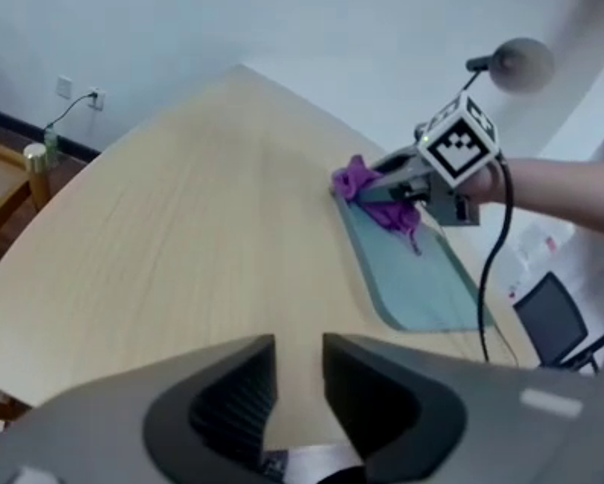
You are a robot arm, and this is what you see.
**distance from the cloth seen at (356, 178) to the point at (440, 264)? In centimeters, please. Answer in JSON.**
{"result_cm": 25.4}

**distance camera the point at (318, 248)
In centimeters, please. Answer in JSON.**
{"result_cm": 24.5}

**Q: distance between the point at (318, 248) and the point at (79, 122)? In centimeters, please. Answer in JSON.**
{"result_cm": 126.8}

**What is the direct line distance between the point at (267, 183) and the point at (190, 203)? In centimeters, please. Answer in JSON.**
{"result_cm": 11.0}

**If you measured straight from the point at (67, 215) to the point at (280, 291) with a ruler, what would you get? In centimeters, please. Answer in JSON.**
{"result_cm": 16.9}

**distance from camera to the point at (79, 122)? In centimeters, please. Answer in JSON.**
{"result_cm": 69.4}

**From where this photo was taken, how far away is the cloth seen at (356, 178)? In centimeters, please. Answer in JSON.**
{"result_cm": 31.2}

